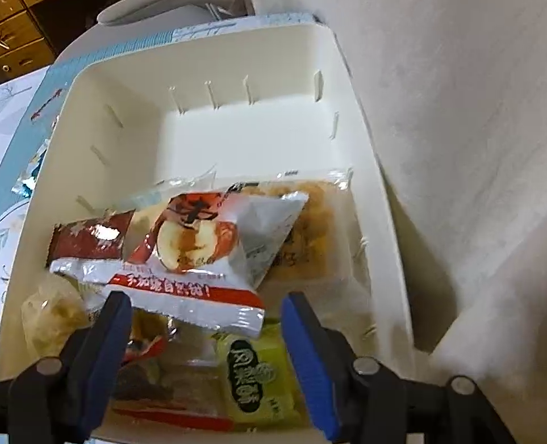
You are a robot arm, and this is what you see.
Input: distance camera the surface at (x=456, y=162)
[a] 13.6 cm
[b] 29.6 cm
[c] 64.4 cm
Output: [a]
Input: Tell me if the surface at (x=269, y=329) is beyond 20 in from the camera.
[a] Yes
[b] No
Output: [b]
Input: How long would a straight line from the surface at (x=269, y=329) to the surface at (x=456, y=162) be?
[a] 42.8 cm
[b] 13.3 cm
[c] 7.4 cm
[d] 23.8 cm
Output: [b]
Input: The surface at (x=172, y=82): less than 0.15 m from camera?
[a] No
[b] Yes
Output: [a]
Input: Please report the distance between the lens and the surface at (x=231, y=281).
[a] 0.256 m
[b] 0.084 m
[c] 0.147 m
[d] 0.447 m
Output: [c]
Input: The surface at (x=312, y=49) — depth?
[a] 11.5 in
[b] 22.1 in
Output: [a]
